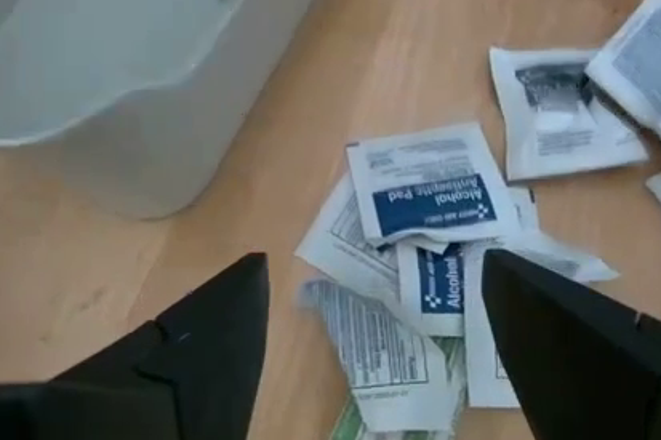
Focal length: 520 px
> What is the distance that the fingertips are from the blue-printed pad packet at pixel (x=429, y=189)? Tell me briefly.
It's 7.0cm.
